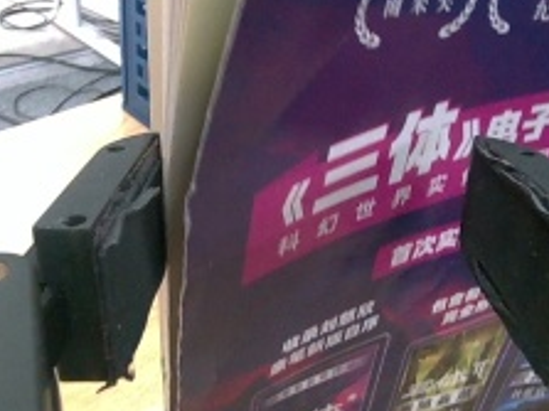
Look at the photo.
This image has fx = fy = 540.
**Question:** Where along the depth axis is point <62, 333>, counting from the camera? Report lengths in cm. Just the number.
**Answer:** 7.7

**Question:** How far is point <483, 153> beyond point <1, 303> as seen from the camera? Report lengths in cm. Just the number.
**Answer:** 2.9

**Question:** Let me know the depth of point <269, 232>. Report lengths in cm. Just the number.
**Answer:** 11.2

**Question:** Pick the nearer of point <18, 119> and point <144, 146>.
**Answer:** point <144, 146>

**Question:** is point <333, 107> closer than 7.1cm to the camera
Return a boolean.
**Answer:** False

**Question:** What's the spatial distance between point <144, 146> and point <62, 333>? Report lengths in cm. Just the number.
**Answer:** 3.6

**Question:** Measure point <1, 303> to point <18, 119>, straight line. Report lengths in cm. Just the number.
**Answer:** 158.3

